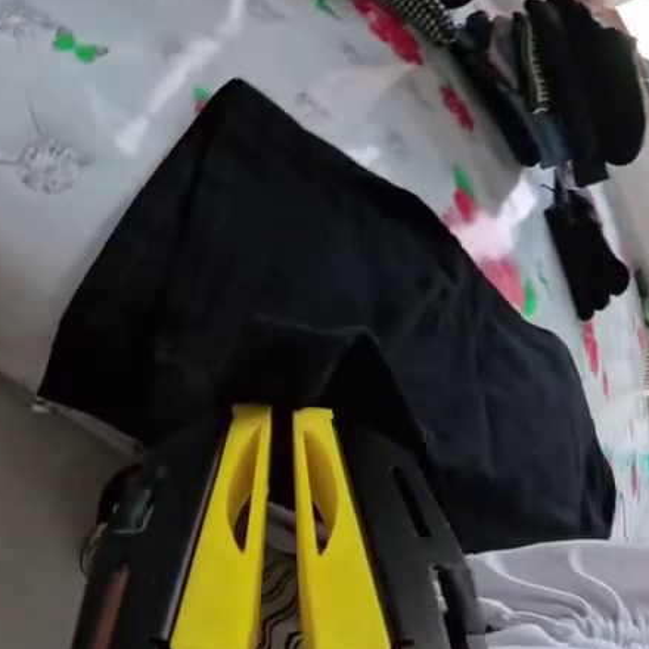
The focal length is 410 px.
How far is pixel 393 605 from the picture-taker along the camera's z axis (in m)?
0.06

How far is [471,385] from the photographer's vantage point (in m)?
0.39

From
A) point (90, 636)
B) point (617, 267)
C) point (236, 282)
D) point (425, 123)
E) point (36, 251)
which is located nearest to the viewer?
point (90, 636)

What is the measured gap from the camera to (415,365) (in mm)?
342

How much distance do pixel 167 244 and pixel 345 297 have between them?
13.4 centimetres

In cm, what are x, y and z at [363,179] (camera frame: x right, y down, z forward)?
(3.4, -12.3, 34.6)

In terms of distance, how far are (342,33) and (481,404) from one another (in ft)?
1.42

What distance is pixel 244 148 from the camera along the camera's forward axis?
0.27 metres

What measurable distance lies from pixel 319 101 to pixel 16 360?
0.32 meters

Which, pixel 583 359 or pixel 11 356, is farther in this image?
pixel 583 359

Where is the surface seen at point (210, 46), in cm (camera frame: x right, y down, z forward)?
(-8.3, -22.3, 28.6)

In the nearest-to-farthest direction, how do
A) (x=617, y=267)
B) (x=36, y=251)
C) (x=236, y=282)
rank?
(x=36, y=251)
(x=236, y=282)
(x=617, y=267)

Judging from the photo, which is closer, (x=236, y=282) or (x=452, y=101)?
(x=236, y=282)

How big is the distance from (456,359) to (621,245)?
1.96m

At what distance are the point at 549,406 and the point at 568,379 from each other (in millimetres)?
92

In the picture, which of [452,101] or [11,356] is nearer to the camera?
[11,356]

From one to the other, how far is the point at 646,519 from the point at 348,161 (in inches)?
76.09

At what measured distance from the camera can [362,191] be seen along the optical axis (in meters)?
0.34

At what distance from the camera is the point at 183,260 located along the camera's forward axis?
22.4cm

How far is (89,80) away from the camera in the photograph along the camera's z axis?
209 millimetres

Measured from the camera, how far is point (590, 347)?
86.1cm

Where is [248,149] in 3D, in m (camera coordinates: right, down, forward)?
(-0.049, -0.120, 0.271)

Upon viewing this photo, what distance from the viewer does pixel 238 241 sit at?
251mm
